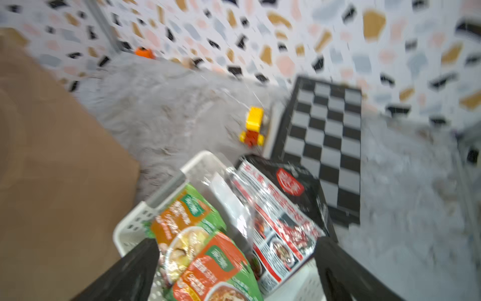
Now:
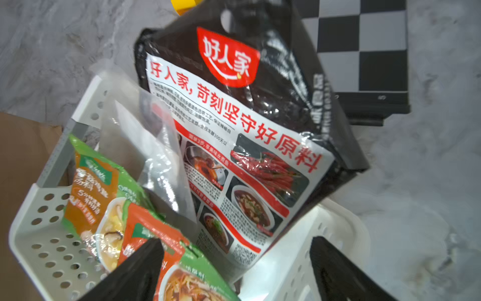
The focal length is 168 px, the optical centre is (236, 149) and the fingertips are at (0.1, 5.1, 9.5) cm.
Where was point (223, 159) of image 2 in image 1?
[271, 222]
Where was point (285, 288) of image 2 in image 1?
out of view
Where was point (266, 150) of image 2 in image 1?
[296, 224]
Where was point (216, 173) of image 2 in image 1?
[264, 228]
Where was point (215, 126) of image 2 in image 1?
[271, 204]
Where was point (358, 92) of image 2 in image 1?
[336, 208]
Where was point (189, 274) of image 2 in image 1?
[233, 288]
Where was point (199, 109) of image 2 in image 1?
[264, 194]
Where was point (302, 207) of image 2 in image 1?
[309, 257]
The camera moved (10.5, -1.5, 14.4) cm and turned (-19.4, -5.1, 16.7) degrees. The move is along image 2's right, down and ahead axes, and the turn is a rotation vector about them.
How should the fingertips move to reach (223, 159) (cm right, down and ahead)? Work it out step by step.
Match in image 1: (271, 222)
Lens distortion: small
Corrected for the turn = (271, 222) rotated by (19.4, 5.1, -16.7) degrees = (295, 148)
Shift in x = 295 - 223 = 72 px
Pixels from centre = 295 - 236 = 59 px
Depth = (focal length * move right - pixels from centre * move ahead) / shift = (168 * 10.5 - 59 * 14.4) / 72 = (1764 - 849.6) / 72 = 914.4 / 72 = 12.7 cm
Right of the camera = (x - centre x) * depth / focal length = (223 - 236) * 12.7 / 168 = -1.0 cm
Down from the camera = (y - centre y) * depth / focal length = (159 - 149) * 12.7 / 168 = 0.8 cm
Offset = (right, down, depth) - fingertips = (-1.0, 0.8, 12.7) - (0.1, 5.1, 9.5) = (-1.1, -4.3, 3.2) cm
Would closing now pinch that exact spot? no
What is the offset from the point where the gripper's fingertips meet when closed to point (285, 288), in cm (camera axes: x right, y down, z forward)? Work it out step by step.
Match in image 1: out of view, so can't triangulate
Depth: about 17.6 cm
Right of the camera: about 5.1 cm
Down from the camera: about 13.5 cm
Offset = (right, down, depth) - fingertips = (5.1, 13.5, 17.6) - (0.1, 5.1, 9.5) = (5.0, 8.4, 8.1) cm
Would closing now pinch that exact spot? no
